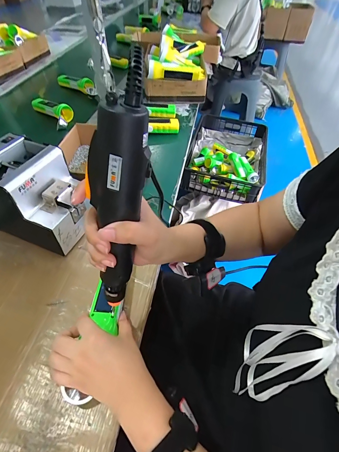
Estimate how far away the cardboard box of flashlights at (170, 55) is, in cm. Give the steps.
Edges: (145, 59), (219, 59)
True size ≈ 27.5 cm
Size in pixels = 219 − 145 = 74 px
Focal length ≈ 250 px
Depth = focal length × true size ÷ size in pixels = 250 × 27.5 ÷ 74 = 92.9 cm
